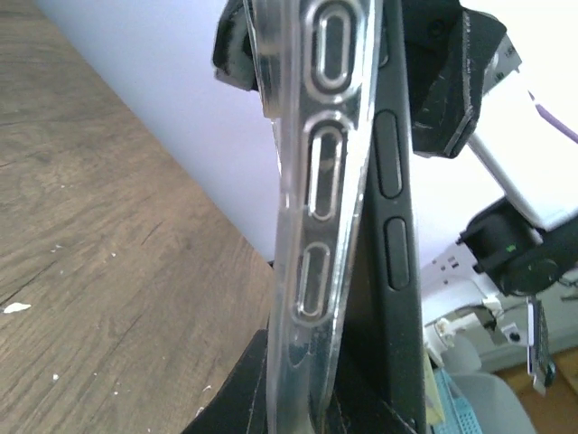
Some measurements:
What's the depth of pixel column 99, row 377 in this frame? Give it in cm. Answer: 33.4 cm
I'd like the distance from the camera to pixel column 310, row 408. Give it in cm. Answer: 6.5 cm
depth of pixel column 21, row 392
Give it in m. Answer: 0.278 m
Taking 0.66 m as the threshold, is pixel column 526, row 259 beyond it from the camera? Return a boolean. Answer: false
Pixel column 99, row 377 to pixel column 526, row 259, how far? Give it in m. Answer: 0.437 m
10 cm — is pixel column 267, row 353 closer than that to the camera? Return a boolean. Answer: true
